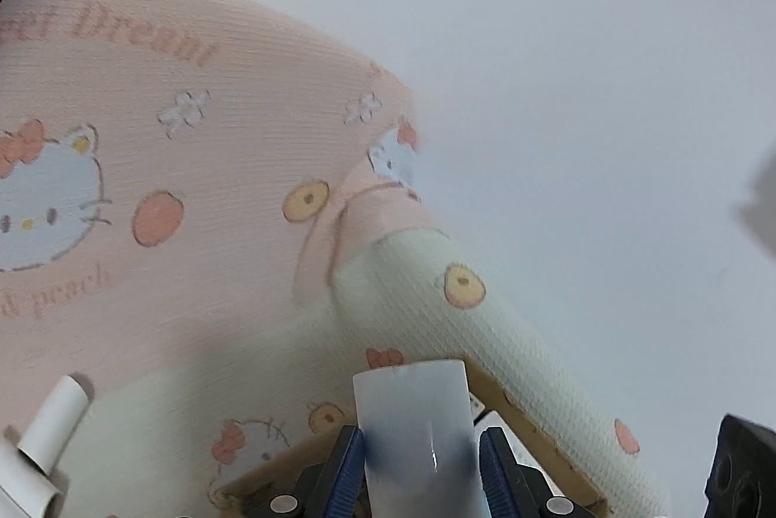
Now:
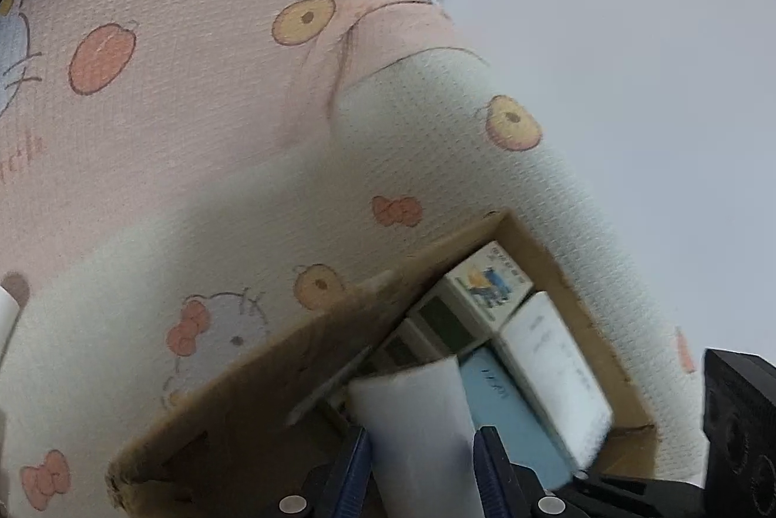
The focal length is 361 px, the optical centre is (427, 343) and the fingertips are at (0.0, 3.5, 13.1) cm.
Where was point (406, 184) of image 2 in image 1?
[390, 338]
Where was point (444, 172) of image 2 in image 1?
[417, 328]
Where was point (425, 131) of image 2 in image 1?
[400, 297]
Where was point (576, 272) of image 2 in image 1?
[520, 392]
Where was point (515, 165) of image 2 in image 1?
[466, 319]
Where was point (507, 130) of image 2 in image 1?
[459, 292]
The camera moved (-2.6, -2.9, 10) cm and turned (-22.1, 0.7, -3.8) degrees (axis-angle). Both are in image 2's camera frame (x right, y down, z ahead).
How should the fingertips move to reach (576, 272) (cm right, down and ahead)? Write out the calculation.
Same point in image 1: (520, 392)
Lens distortion: too large to triangulate
Estimated depth ≈ 27.3 cm
Right of the camera ≈ 12.2 cm
Down from the camera ≈ -5.8 cm
From the fingertips = (right, down, depth) − fingertips = (12.2, -5.8, 27.3) − (0.0, 3.5, 13.1) = (12.2, -9.3, 14.2) cm
Is that point where the fingertips would close? no
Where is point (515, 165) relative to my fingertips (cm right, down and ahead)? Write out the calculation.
Same point in image 1: (466, 319)
Lens distortion: too large to triangulate
Estimated depth ≈ 26.3 cm
Right of the camera ≈ 7.2 cm
Down from the camera ≈ -14.5 cm
From the fingertips = (right, down, depth) − fingertips = (7.2, -14.5, 26.3) − (0.0, 3.5, 13.1) = (7.2, -18.0, 13.2) cm
Is that point where the fingertips would close? no
